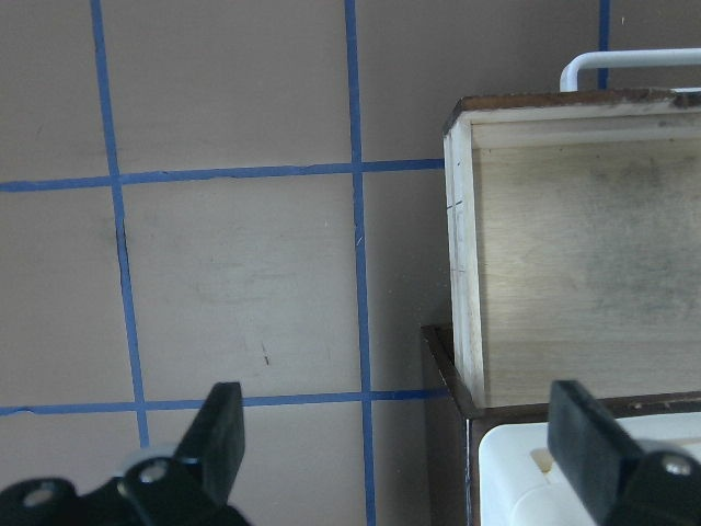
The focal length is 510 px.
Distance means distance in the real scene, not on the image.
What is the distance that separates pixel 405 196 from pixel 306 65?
6.22 inches

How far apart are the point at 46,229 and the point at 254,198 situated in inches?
8.35

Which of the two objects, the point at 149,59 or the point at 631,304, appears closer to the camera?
the point at 631,304

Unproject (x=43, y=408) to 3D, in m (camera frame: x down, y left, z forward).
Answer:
(0.155, 0.335, 0.540)

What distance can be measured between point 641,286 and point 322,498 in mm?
385

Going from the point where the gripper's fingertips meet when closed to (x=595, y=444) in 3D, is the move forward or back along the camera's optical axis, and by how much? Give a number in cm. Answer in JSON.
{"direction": "back", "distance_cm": 4.6}

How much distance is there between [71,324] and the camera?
1.729 feet

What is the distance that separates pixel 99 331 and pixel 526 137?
0.45 m

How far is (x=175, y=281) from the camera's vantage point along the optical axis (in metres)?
0.52

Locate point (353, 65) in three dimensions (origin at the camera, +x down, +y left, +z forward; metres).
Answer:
(-0.188, 0.006, 0.490)

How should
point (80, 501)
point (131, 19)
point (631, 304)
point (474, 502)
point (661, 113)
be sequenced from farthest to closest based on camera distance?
point (131, 19) → point (631, 304) → point (661, 113) → point (474, 502) → point (80, 501)

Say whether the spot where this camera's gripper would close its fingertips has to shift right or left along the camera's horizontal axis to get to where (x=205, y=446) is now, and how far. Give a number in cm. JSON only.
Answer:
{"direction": "left", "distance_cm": 4.5}

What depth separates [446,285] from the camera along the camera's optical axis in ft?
1.71

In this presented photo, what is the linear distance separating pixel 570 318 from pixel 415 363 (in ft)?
0.60

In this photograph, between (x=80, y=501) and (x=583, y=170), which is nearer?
(x=80, y=501)

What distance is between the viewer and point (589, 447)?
11.6 centimetres

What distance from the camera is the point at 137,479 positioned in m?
0.10

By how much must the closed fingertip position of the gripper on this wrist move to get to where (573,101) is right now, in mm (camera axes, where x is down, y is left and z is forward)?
(-142, -127, 170)

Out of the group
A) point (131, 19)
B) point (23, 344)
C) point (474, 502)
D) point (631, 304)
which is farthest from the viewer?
point (23, 344)

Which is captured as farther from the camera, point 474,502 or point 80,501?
point 474,502

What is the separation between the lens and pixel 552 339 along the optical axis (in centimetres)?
39.8

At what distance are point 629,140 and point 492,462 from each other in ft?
0.89

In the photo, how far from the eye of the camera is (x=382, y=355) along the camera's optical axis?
1.743 feet

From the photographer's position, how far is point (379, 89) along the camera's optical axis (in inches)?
19.41

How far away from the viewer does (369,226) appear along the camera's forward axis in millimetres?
512

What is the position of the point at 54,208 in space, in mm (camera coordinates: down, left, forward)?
(-53, 304, 509)

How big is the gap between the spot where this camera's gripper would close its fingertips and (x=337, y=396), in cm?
39.4
